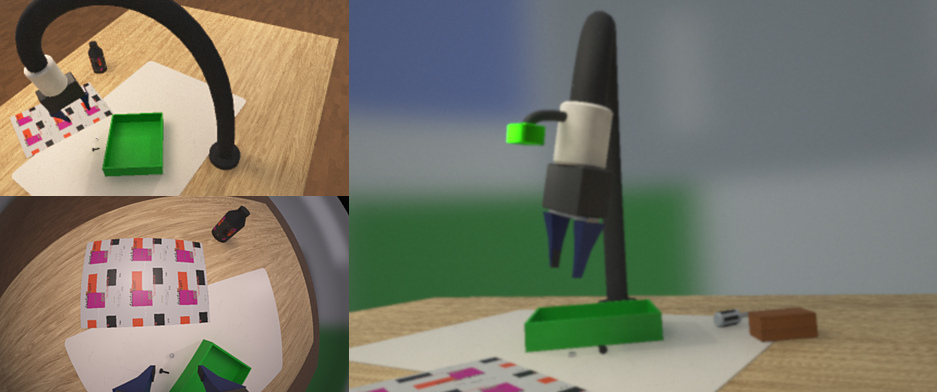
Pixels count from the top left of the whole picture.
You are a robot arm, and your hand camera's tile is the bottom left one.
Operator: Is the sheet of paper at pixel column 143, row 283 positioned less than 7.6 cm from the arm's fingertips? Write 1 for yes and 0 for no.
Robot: 0
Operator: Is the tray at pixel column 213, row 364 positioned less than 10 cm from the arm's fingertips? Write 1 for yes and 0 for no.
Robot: 0
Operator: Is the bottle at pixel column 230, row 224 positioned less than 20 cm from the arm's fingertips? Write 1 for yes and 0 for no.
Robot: 0
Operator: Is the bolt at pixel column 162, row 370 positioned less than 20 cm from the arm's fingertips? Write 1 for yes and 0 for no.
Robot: 1
